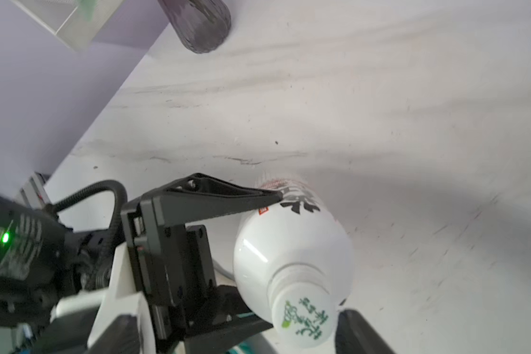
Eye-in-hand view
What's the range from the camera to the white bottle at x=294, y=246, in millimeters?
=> It's about 177 mm away.
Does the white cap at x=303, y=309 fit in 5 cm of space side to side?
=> Yes
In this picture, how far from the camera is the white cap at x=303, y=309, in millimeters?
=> Looks like 144 mm.
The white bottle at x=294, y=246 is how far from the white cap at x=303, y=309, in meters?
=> My estimate is 0.037 m.
